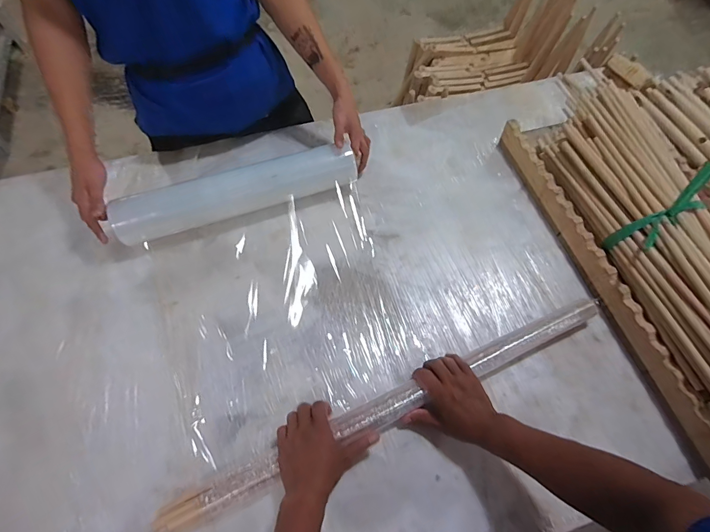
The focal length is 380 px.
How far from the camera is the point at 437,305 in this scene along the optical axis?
29.53 inches

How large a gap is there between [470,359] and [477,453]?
15.4cm

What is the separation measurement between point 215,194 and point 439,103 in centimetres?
66.3

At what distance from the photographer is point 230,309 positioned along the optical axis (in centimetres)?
75.5

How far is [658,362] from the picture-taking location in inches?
25.02

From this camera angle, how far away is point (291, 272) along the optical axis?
774 millimetres

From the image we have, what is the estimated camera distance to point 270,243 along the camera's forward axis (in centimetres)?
80.8

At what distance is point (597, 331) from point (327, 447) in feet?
1.852

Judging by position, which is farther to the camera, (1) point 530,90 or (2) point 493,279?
(1) point 530,90

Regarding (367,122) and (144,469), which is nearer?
(144,469)

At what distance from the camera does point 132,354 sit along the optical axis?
718 mm

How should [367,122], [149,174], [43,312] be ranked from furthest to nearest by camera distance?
[367,122] → [149,174] → [43,312]

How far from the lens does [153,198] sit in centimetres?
77.7

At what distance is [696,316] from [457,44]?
1.599m

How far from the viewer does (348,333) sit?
0.734 metres

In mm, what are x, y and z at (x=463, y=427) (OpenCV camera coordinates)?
(170, 251, 572)

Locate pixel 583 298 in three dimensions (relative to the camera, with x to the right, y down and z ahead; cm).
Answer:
(47.9, 6.8, 75.8)

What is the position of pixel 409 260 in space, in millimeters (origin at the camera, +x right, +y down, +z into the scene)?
(118, -12, 801)

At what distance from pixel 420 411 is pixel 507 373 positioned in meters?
0.189

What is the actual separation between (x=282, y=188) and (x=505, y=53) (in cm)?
146.7

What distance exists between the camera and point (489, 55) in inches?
68.17

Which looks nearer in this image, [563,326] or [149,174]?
[563,326]

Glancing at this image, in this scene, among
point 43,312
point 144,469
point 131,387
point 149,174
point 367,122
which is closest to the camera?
point 144,469
